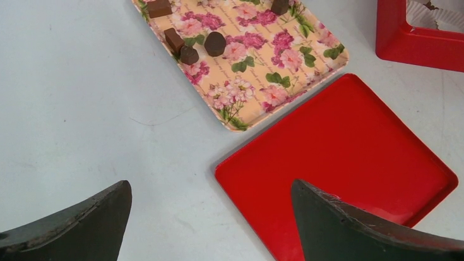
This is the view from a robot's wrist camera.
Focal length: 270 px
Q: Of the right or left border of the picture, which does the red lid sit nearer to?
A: right
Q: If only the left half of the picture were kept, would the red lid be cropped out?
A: yes
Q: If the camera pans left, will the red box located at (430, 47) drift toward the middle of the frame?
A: no
